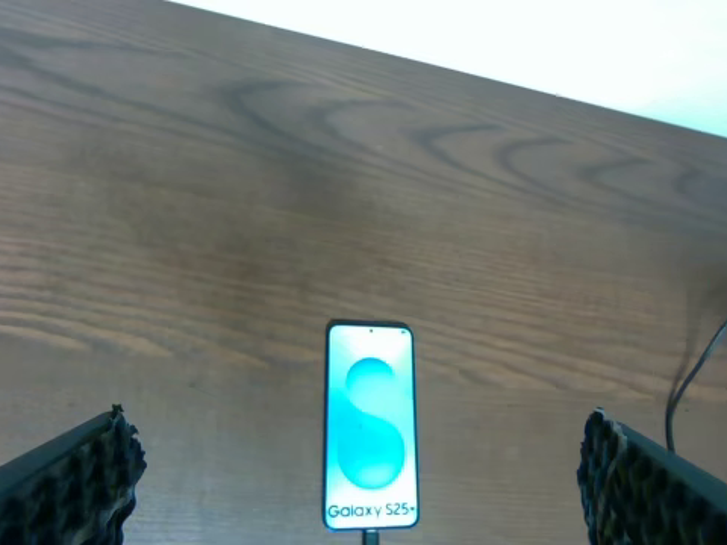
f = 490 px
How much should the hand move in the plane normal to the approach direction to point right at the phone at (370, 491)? right by 0.1 in, down by 9.7 in
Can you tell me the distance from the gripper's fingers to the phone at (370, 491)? approx. 12.4 in
